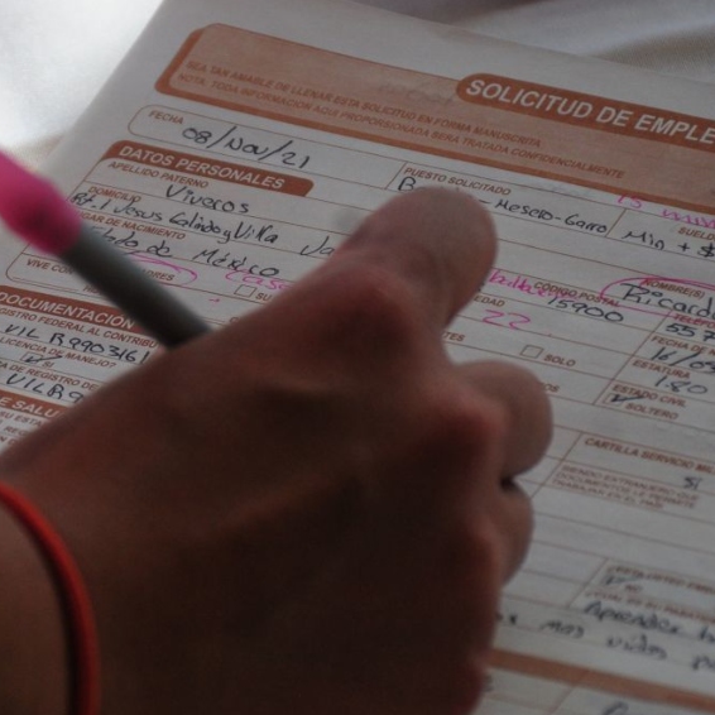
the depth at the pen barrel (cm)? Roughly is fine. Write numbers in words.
forty centimetres
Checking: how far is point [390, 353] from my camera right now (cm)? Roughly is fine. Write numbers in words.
thirty-nine centimetres
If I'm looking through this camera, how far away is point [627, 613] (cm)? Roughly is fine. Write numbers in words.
forty-three centimetres
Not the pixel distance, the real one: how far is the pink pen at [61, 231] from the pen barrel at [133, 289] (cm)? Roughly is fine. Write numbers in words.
two centimetres
